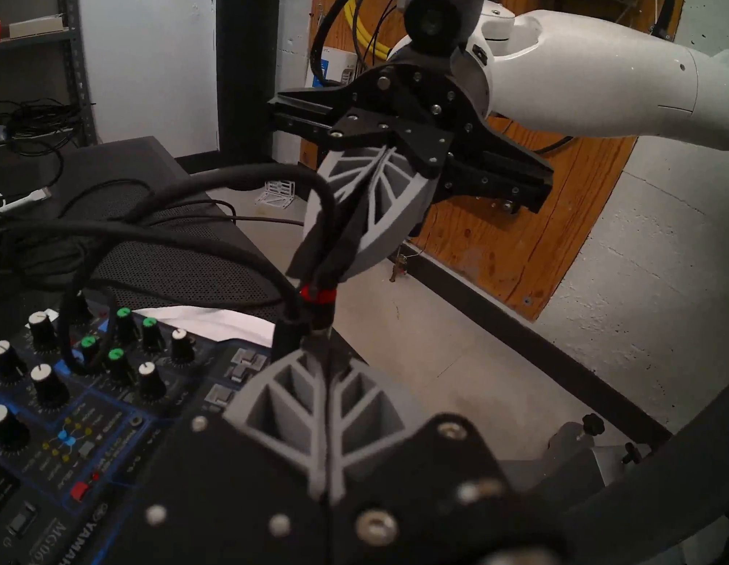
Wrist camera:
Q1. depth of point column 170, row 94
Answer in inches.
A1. 57.3

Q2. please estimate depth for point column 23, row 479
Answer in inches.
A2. 4.1

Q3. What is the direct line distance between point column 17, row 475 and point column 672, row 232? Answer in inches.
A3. 43.8

